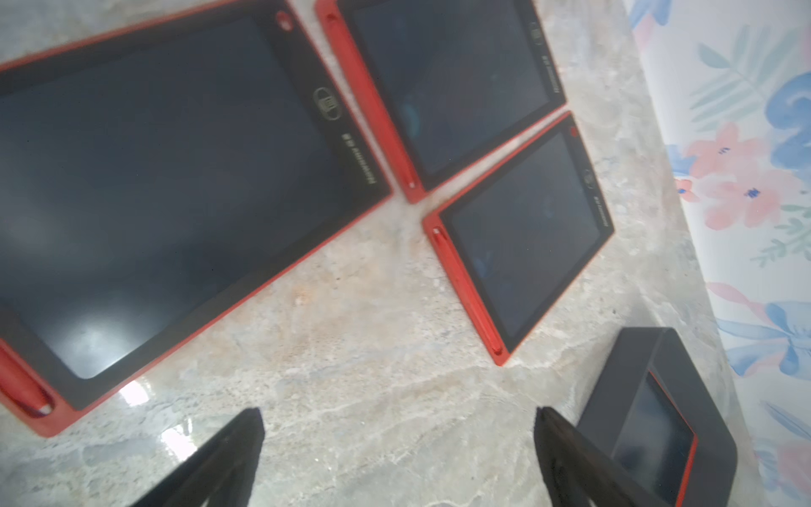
TCP line-up move for the writing tablet at [187, 161] (cm; positive means left and up): +12, +6
tool tip to the writing tablet at [187, 161] along axis (cm): 10
